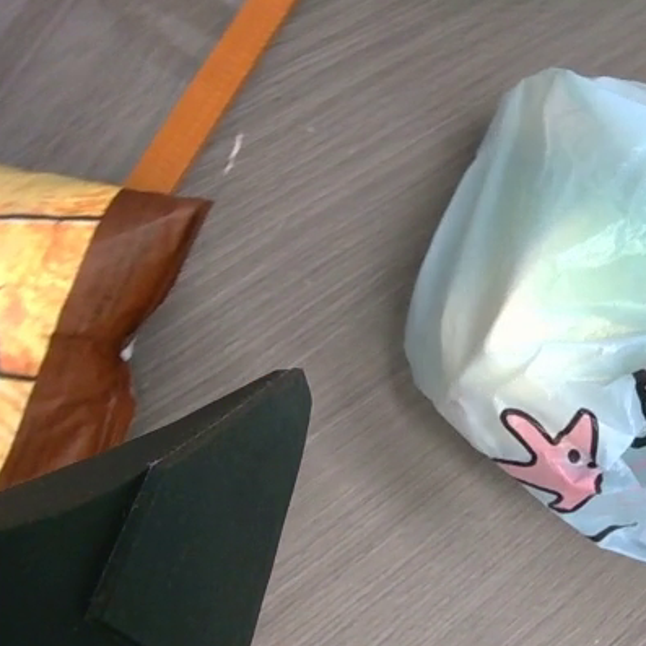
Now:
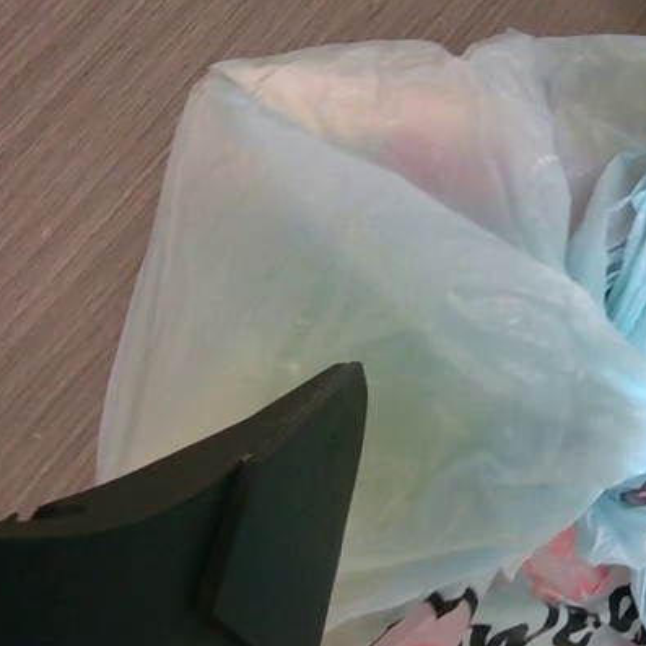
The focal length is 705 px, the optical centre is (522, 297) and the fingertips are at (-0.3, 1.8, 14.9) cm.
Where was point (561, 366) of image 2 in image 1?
out of view
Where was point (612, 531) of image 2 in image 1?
out of view
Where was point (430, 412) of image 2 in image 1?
out of view
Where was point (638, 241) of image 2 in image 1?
out of view
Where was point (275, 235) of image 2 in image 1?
[620, 150]
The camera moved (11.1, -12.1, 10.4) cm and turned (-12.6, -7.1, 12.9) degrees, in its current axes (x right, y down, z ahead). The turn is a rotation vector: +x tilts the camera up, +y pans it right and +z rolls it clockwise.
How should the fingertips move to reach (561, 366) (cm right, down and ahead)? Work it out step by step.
Match in image 1: out of view, so can't triangulate
Depth: about 15.6 cm
Right of the camera = (x - centre x) * depth / focal length = (561 - 522) * 15.6 / 705 = 0.9 cm
Down from the camera = (y - centre y) * depth / focal length = (366 - 297) * 15.6 / 705 = 1.5 cm
Offset = (right, down, depth) - fingertips = (0.9, 1.5, 15.6) - (-0.3, 1.8, 14.9) = (1.2, -0.3, 0.7) cm
Between the fingers? maybe
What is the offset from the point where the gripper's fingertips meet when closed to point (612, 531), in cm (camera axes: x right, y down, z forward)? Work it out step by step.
Match in image 1: out of view, so can't triangulate
Depth: about 17.8 cm
Right of the camera = (x - centre x) * depth / focal length = (612 - 522) * 17.8 / 705 = 2.3 cm
Down from the camera = (y - centre y) * depth / focal length = (531 - 297) * 17.8 / 705 = 5.9 cm
Offset = (right, down, depth) - fingertips = (2.3, 5.9, 17.8) - (-0.3, 1.8, 14.9) = (2.6, 4.1, 2.9) cm
Between the fingers? no
